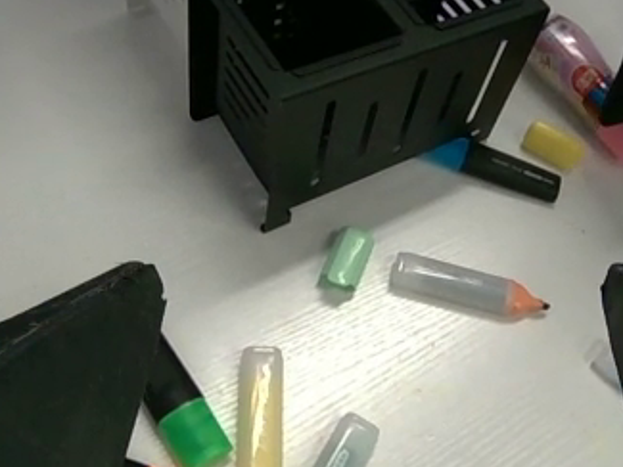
> From the camera's view, which side of the green cap at (188, 431), right or left, is farther from the gripper?
left
> Which way should the wrist camera pan, right or left, to push the green cap at (188, 431) out of the image soonest?
right
